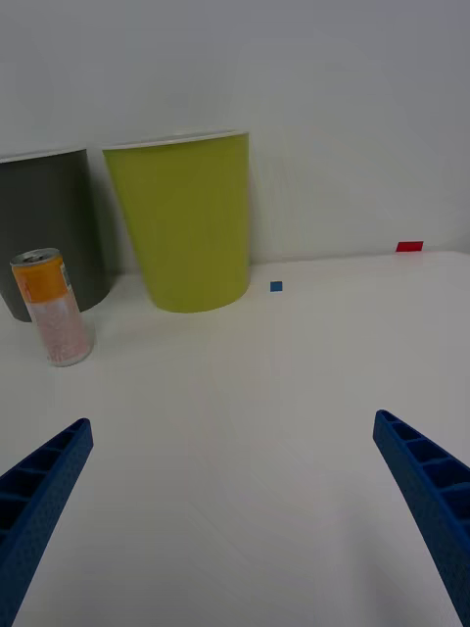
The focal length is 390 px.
The actual length of the can is close to 14.0 cm.
The physical width of the light green bin at (184,221) comes out to 17.4 cm.
The can and the gray bin at (48,229) differ in depth, and the closer of them is the can.
